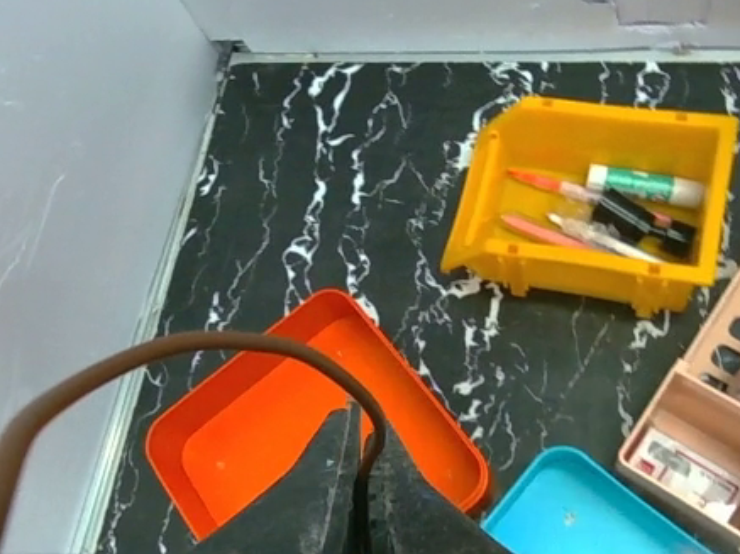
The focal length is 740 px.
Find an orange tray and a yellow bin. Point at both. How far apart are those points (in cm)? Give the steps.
Orange tray: at (229, 437), depth ≈ 56.5 cm
Yellow bin: at (552, 136), depth ≈ 52.8 cm
Gap in the image plane ≈ 32.8 cm
Depth gap = 56.5 - 52.8 = 3.7 cm
Total distance = √(gap in the image plane² + depth gap²) = √(32.8² + 3.7²) = 33.0 cm
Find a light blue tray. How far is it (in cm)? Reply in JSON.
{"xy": [568, 519], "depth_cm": 48.5}
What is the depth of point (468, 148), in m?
0.598
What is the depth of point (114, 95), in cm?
59.2
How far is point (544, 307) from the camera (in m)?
0.539
